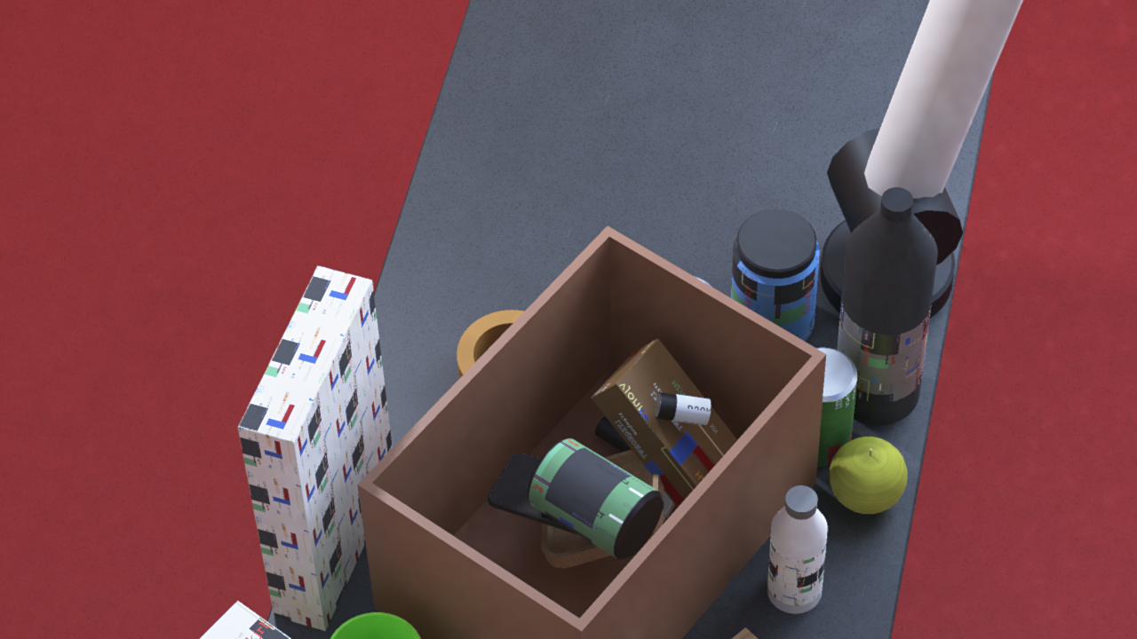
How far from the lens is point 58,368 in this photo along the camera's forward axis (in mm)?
4208

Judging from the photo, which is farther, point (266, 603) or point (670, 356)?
point (266, 603)

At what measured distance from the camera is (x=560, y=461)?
2778 millimetres

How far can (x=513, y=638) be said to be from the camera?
274.0cm

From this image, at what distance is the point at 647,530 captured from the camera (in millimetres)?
2788

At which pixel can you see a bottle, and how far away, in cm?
(887, 308), 286.9 cm

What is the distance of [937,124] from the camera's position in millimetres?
2891

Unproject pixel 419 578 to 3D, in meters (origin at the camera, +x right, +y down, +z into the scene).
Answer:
(-0.139, 0.243, 2.786)

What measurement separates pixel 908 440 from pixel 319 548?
24.61 inches

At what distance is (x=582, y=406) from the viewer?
3046 mm

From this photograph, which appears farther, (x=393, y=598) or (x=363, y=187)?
(x=363, y=187)

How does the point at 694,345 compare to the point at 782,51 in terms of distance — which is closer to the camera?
the point at 694,345

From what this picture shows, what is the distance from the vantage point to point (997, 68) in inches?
177.54

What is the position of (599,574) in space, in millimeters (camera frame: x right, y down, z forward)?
(30, 251, 2924)

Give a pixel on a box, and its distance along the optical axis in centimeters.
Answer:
[316, 445], 270.4 centimeters

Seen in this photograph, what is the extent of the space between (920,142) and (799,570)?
438 mm

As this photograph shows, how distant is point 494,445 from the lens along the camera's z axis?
9.596 ft

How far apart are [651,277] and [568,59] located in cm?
50.7

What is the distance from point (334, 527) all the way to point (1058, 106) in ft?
6.432
